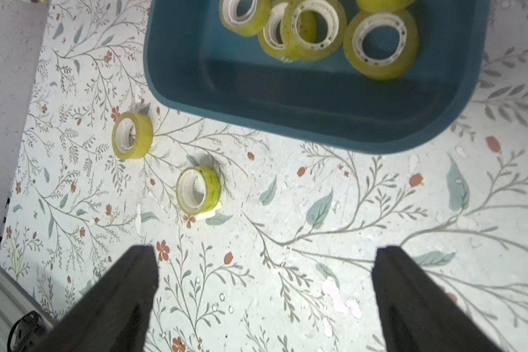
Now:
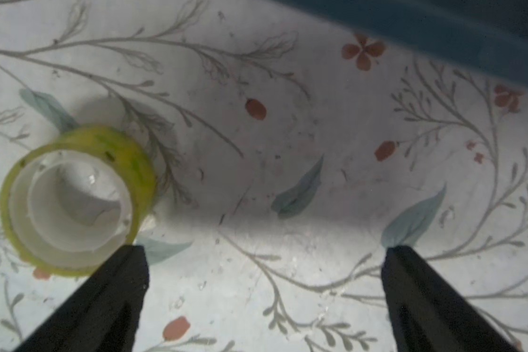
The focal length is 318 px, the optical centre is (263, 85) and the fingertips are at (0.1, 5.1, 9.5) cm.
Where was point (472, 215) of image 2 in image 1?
[350, 207]
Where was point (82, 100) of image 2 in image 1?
[201, 157]
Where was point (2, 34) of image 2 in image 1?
[183, 137]
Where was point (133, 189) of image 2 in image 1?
[207, 186]
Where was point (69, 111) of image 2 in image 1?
[197, 161]
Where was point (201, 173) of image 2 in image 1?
[234, 184]
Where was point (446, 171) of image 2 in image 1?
[331, 181]
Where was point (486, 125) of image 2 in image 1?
[346, 156]
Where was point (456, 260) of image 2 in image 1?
[347, 234]
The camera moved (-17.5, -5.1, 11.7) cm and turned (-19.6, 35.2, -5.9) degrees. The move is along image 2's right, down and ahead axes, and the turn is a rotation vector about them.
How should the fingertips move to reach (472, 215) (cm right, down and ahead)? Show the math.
Same point in image 1: (350, 207)
Lens distortion: small
Without the rotation = (350, 207) rotated by (19.6, -35.2, 5.9) degrees = (140, 89)
Parallax in x = 140 - 472 = -332 px
Pixels from centre = 140 - 263 = -123 px
Depth = (focal length * move right - pixels from centre * move ahead) / parallax = (318 * (-17.5) - (-123) * 11.7) / (-332) = (-5565 - (-1439.1)) / (-332) = -4125.9 / (-332) = 12.4 cm
Right of the camera ~ 8.2 cm
Down from the camera ~ 4.7 cm
Offset = (right, down, depth) - fingertips = (8.2, 4.7, 12.4) - (0.1, 5.1, 9.5) = (8.1, -0.4, 2.9) cm
Between the fingers? no
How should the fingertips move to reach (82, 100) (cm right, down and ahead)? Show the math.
Same point in image 1: (201, 157)
Lens distortion: small
Without the rotation = (201, 157) rotated by (19.6, -35.2, 5.9) degrees = (-71, 27)
Parallax in x = -71 - 82 = -153 px
Pixels from centre = -71 - 263 = -334 px
Depth = (focal length * move right - pixels from centre * move ahead) / parallax = (318 * (-17.5) - (-334) * 11.7) / (-153) = (-5565 - (-3907.8)) / (-153) = -1657.2 / (-153) = 10.8 cm
Right of the camera = (x - centre x) * depth / focal length = (82 - 263) * 10.8 / 318 = -6.1 cm
Down from the camera = (y - centre y) * depth / focal length = (100 - 85) * 10.8 / 318 = 0.5 cm
Offset = (right, down, depth) - fingertips = (-6.1, 0.5, 10.8) - (0.1, 5.1, 9.5) = (-6.2, -4.6, 1.3) cm
Between the fingers? no
